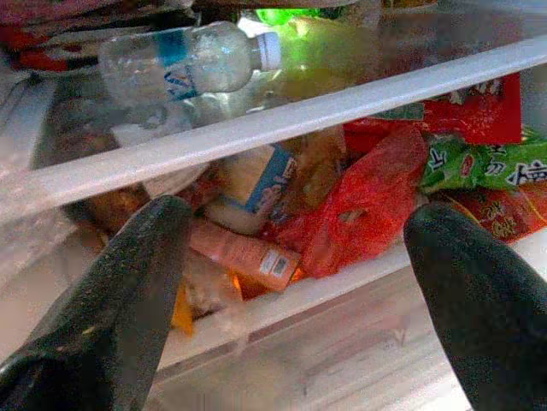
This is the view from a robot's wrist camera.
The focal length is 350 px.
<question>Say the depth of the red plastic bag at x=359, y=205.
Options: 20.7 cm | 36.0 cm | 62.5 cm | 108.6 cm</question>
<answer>36.0 cm</answer>
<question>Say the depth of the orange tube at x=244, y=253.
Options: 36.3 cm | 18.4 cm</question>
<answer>36.3 cm</answer>
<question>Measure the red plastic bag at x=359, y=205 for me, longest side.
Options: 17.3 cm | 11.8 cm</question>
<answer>17.3 cm</answer>
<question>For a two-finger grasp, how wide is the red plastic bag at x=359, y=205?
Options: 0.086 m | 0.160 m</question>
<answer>0.086 m</answer>
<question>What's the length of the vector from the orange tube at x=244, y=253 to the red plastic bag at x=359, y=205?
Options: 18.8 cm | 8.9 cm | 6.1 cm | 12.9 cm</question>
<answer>12.9 cm</answer>
